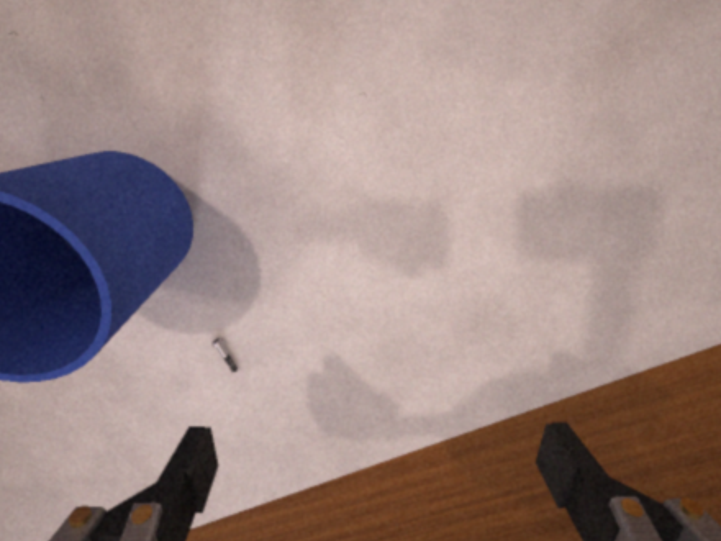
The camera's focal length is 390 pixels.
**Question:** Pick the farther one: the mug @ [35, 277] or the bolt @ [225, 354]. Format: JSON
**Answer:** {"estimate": "bolt"}

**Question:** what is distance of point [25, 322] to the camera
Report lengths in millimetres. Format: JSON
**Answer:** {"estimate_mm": 147}

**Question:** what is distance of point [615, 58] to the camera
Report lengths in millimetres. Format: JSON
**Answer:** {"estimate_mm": 176}

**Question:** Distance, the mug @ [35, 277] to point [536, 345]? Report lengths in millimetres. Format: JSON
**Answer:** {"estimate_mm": 257}

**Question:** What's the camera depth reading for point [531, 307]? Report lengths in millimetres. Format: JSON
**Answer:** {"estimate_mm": 226}

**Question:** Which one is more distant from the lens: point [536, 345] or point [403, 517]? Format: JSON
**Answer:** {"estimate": "point [403, 517]"}

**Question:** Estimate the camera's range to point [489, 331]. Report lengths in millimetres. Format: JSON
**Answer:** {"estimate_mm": 230}

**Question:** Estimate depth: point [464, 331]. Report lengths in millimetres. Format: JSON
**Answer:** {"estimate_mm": 229}

